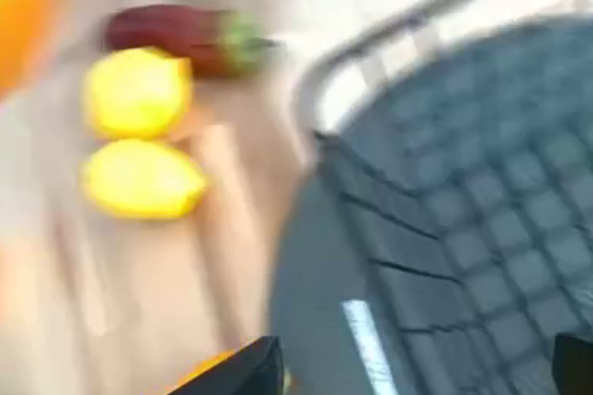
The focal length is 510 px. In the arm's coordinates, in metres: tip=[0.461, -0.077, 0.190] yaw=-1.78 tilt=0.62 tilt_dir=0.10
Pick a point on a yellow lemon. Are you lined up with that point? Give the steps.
Yellow lemon: at (143, 182)
Where the gripper would land if lowered straight down: (458, 375)
Error right in the picture ≈ -0.185 m
Error up in the picture ≈ 0.113 m
Picture right, in the arm's axes = (cos(yaw), sin(yaw)) = (cos(-1.78), sin(-1.78)) = (-0.208, -0.978)
Picture up, in the arm's axes = (-sin(yaw), cos(yaw)) = (0.978, -0.208)
Move = error right × picture right + error up × picture up = -0.185 × (-0.208, -0.978) + 0.113 × (0.978, -0.208) = (0.149, 0.157) m
Goal = tip + move = (0.461, -0.077) + (0.149, 0.157) = (0.610, 0.080) m
Length of the move = √(0.149² + 0.157²) = 0.216 m
Lined up (within 0.02 m)? 0.216 ≥ 0.02, so no
